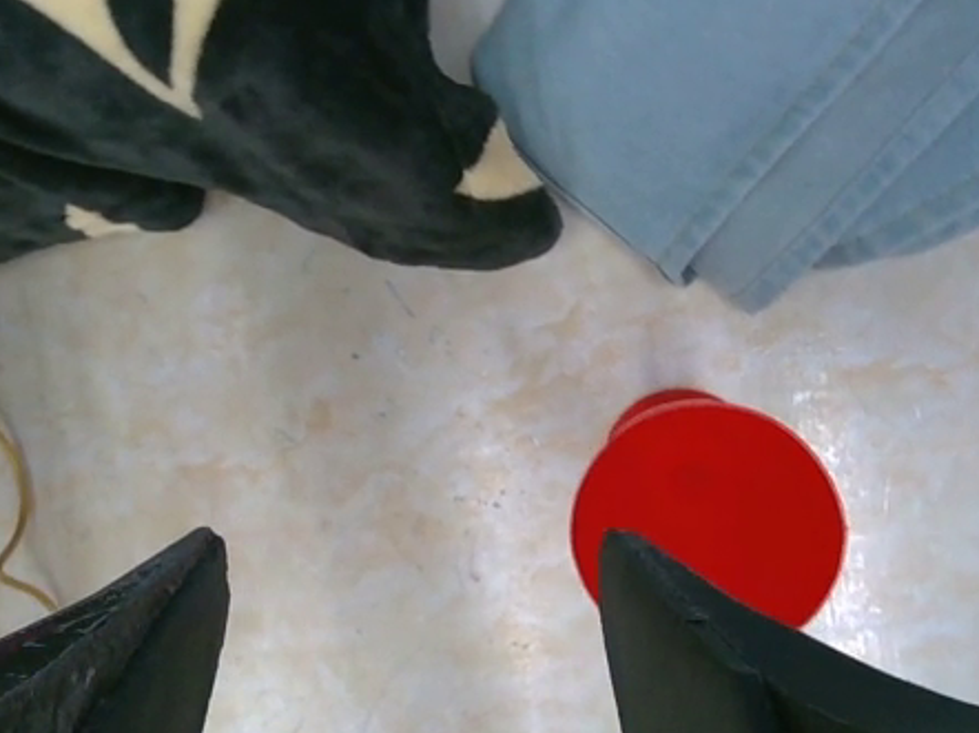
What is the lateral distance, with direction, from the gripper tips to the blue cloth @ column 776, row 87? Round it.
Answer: right 0.15 m
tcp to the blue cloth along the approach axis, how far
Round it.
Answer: 0.27 m
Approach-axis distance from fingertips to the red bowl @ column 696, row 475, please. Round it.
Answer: 0.08 m
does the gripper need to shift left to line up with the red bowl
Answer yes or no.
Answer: no
